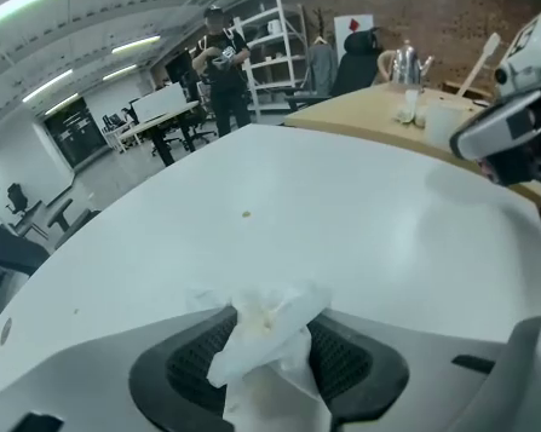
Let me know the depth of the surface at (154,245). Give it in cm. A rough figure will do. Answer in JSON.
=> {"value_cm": 18}
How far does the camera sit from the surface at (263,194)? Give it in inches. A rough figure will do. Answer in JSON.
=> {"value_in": 8}
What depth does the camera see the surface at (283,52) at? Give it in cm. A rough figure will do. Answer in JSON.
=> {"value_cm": 276}
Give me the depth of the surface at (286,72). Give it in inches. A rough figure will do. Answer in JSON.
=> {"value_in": 123}
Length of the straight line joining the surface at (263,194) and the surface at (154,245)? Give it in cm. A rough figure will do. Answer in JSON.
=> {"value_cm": 14}
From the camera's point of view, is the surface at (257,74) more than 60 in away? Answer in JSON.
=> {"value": true}
